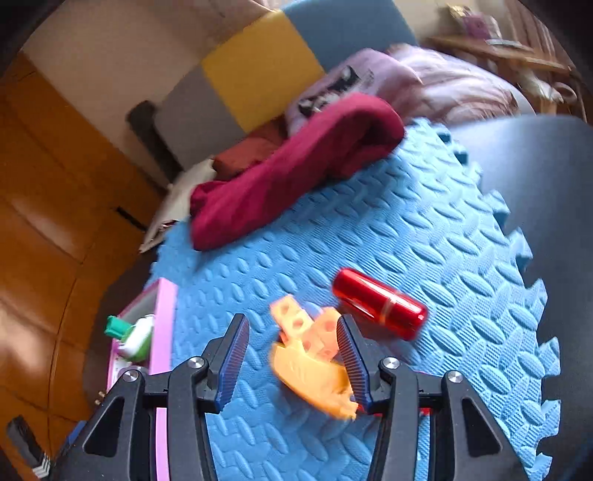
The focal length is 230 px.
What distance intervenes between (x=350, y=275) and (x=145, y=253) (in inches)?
29.23

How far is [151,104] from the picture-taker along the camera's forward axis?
0.84 meters

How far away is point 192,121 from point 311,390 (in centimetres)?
101.5

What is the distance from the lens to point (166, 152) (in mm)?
943

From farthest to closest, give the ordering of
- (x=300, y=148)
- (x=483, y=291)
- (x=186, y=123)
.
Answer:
(x=186, y=123)
(x=300, y=148)
(x=483, y=291)

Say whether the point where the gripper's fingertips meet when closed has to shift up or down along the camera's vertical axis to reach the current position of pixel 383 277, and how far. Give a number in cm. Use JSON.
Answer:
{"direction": "up", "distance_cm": 2.1}

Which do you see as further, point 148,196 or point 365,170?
point 148,196

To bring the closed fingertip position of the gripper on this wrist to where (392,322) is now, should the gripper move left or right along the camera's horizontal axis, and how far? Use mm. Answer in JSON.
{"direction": "right", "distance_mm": 61}

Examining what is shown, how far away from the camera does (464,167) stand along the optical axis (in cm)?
17.1

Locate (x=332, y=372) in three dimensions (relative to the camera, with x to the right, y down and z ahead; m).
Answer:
(0.025, 0.069, 0.124)

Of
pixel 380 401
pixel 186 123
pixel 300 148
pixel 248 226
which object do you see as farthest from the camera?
pixel 186 123

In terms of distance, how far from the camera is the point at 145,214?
1200mm

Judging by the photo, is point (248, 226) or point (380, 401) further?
point (248, 226)

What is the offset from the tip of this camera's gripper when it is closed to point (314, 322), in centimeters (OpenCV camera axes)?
(1.5, 0.9, 2.4)

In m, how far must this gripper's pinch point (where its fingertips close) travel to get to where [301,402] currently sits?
0.07

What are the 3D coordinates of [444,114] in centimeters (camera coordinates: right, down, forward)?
(25.8, -24.3, 26.1)

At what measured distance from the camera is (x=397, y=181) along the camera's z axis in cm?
20.8

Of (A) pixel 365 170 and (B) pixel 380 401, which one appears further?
(A) pixel 365 170

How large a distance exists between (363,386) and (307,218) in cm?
19.8

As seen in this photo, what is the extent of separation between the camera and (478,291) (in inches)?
4.67

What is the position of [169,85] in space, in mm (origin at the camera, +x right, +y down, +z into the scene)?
(-631, -892, 792)

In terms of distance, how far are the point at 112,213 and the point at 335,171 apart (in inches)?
52.34

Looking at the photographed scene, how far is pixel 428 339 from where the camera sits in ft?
0.41

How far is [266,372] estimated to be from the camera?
17.3 cm

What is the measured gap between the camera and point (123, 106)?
0.83 metres

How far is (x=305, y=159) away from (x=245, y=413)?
0.815 feet

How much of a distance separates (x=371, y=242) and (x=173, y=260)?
0.35 metres
